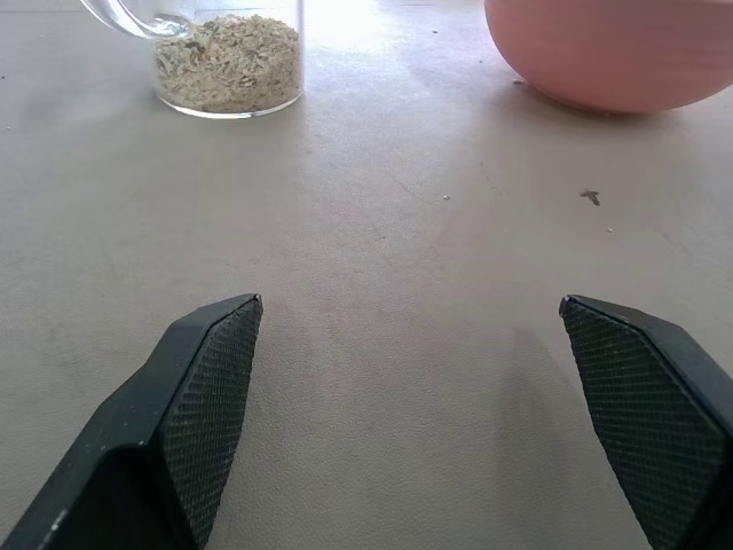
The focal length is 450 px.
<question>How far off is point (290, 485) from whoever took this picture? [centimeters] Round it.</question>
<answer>9 cm.</answer>
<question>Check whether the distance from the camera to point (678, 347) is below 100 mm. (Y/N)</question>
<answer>Y</answer>
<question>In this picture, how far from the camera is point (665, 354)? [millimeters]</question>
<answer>Point (665, 354) sits about 69 mm away.</answer>
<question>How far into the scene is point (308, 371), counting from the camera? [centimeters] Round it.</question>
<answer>It's about 10 cm away.</answer>
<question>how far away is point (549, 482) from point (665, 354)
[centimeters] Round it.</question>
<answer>4 cm or so.</answer>
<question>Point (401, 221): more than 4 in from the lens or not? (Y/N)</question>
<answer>Y</answer>
